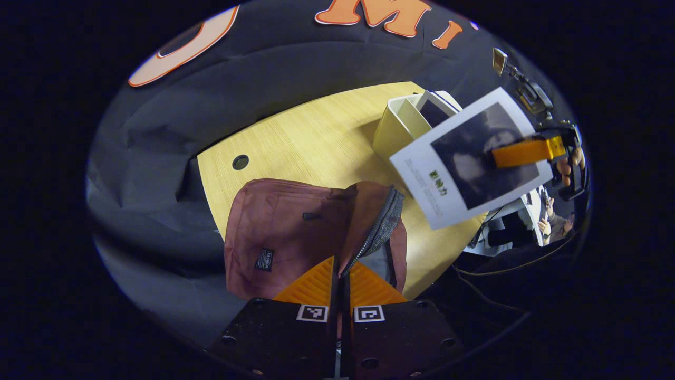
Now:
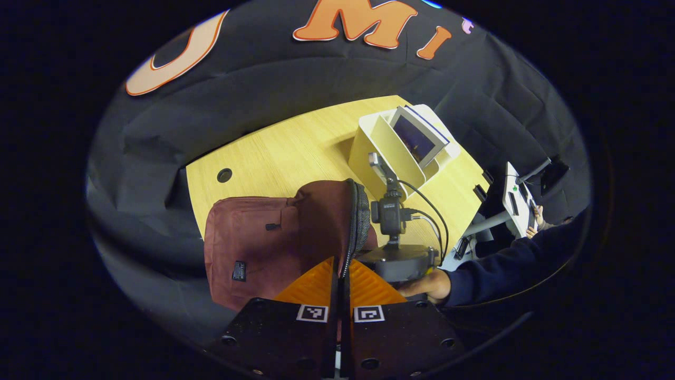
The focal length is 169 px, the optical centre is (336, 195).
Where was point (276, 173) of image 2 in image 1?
[298, 158]
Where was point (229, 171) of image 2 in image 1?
[245, 157]
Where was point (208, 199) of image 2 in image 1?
[223, 188]
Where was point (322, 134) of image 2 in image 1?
[343, 118]
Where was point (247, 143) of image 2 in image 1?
[263, 128]
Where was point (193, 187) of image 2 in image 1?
[206, 176]
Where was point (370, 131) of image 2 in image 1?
[397, 114]
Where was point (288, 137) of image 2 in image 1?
[307, 121]
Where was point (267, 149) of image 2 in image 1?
[285, 133]
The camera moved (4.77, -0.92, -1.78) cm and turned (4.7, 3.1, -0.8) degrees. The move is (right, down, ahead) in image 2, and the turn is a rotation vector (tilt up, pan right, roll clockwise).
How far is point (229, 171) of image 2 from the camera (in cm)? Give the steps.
Match in image 1: (245, 157)
Lens distortion: too large to triangulate
Estimated depth ≈ 47.8 cm
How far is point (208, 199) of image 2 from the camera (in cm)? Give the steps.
Match in image 1: (223, 188)
Lens distortion: too large to triangulate
Estimated depth ≈ 42.8 cm
